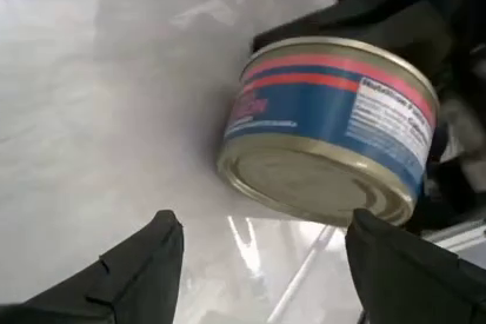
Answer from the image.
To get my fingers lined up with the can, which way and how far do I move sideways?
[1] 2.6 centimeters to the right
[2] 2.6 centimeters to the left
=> [1]
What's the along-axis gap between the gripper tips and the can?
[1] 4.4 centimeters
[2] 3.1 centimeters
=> [2]
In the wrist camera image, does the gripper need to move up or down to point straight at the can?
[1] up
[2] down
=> [1]
